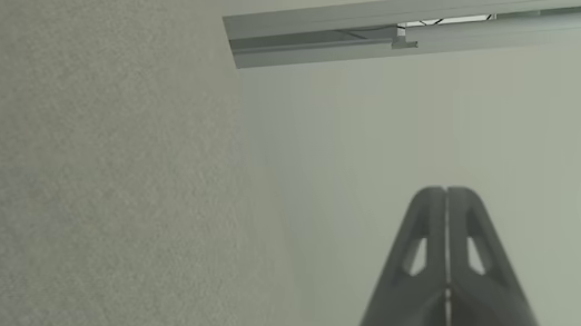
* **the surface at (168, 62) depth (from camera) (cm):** 31
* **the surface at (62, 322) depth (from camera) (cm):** 22
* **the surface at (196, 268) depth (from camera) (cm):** 31
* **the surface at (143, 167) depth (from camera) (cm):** 27
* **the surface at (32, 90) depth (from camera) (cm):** 21
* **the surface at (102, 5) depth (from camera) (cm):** 26
